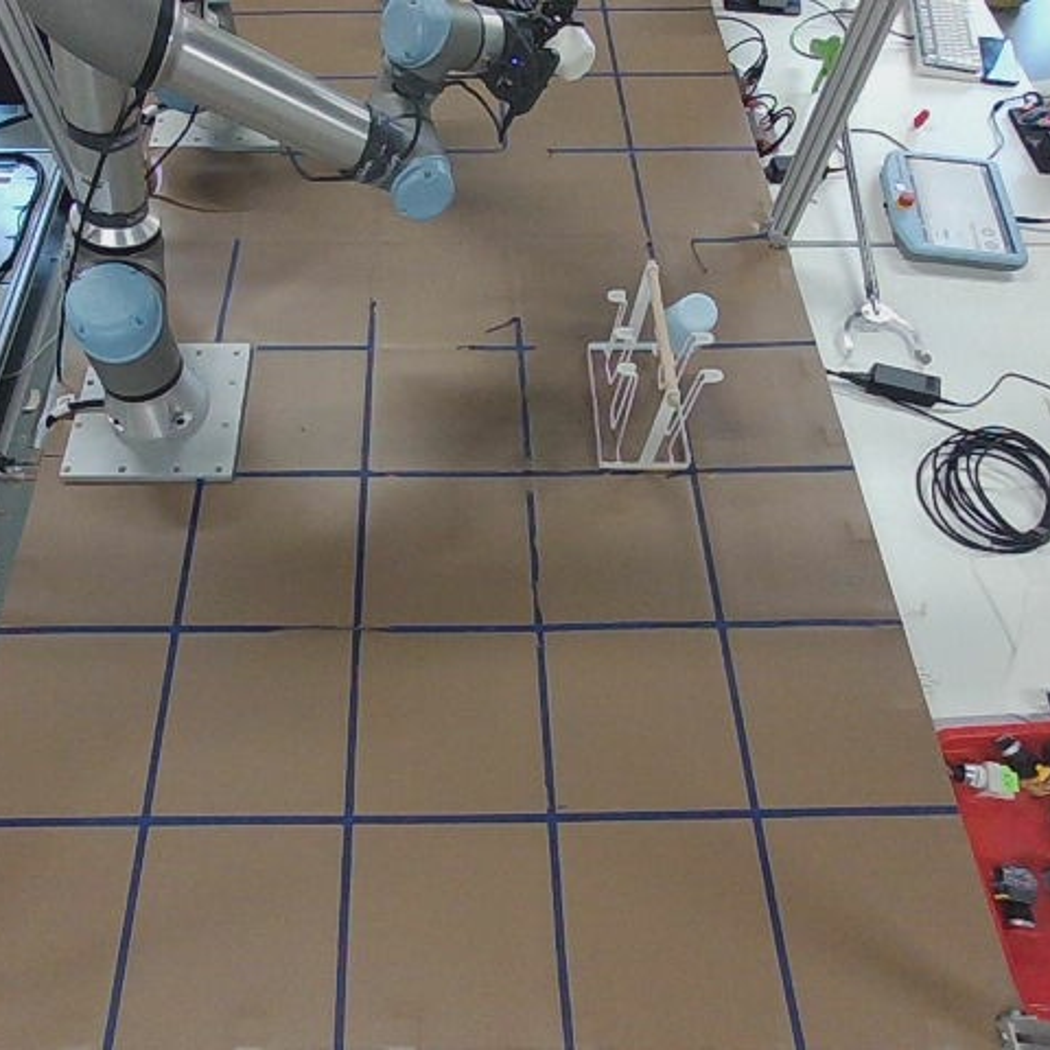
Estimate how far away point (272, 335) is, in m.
1.31
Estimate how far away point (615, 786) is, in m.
0.96
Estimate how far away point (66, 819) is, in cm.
94.8
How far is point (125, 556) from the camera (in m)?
1.12
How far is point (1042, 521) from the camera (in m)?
1.21
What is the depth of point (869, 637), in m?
1.05
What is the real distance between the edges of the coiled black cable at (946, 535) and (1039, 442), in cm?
23.3
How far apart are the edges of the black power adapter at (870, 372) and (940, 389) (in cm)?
11.2
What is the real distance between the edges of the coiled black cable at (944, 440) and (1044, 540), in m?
0.20
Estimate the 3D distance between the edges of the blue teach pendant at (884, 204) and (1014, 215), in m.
0.24
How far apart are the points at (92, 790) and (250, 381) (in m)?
0.62
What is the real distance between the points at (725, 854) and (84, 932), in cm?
72.1
